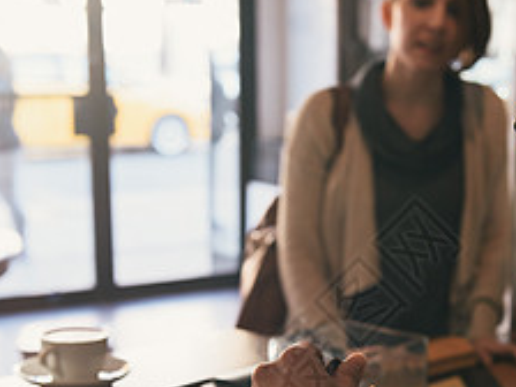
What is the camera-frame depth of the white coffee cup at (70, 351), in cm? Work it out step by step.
Edges: (39, 353), (110, 353)
Actual size parallel to the image plane ~ 10.3 cm
Size in pixels = 110 - 39 = 71 px
Focal length ~ 1030 px
Distance = focal length * actual size / size in pixels = 1030 * 10.3 / 71 = 149.4 cm
